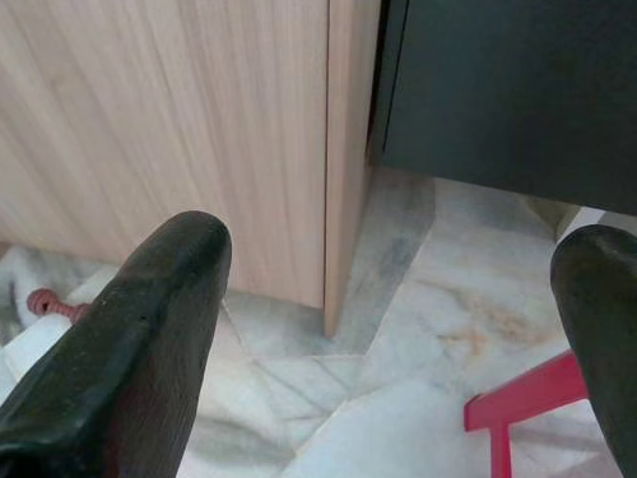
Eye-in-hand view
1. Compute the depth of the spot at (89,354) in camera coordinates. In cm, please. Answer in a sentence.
I'd say 6.2 centimeters.
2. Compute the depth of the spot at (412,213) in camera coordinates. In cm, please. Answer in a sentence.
I'd say 90.4 centimeters.
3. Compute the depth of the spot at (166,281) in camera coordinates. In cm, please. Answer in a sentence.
I'd say 7.6 centimeters.
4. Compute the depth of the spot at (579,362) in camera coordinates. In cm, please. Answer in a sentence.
I'd say 9.2 centimeters.
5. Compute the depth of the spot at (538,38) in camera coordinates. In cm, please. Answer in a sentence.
I'd say 48.3 centimeters.
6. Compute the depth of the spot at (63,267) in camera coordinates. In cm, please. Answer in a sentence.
I'd say 83.4 centimeters.
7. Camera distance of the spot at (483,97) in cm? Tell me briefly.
55.4 centimeters.
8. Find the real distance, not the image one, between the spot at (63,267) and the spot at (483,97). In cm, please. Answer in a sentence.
It's about 67.7 centimeters.
